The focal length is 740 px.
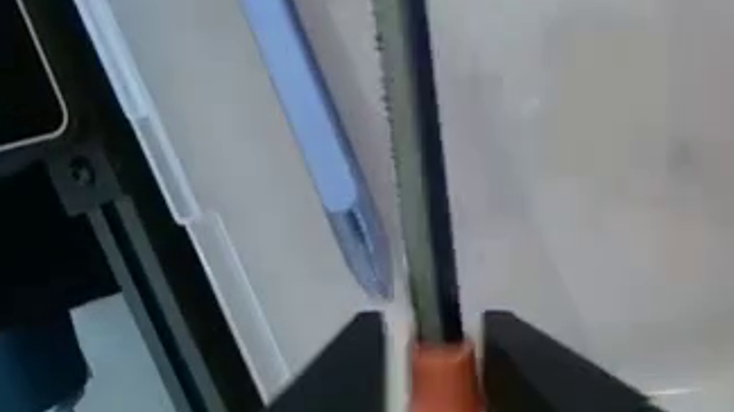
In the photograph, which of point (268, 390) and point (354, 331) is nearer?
point (354, 331)

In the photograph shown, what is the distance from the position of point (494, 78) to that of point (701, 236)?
4.8cm

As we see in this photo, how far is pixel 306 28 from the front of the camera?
0.160m

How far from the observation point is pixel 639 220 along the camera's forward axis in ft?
0.445

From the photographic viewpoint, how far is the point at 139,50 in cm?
18.7

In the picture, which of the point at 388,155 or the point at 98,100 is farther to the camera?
the point at 98,100

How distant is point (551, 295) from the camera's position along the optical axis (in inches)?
5.87

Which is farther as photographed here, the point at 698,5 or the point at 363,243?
the point at 363,243

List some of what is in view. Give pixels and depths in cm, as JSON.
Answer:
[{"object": "grey pen", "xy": [399, 87], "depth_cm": 8.5}, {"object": "blue pen", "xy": [275, 41], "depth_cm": 16.0}]

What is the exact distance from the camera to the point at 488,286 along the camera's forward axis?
6.12 inches

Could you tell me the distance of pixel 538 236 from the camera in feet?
0.479

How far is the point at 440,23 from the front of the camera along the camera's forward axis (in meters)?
0.144

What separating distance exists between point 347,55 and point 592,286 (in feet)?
0.228

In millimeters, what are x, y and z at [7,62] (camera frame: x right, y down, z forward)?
(-87, -35, 178)

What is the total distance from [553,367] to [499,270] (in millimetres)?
69

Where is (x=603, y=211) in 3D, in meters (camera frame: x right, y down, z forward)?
(0.045, 0.001, 0.138)

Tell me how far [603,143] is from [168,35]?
10.7 centimetres

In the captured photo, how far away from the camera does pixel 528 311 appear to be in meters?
0.153
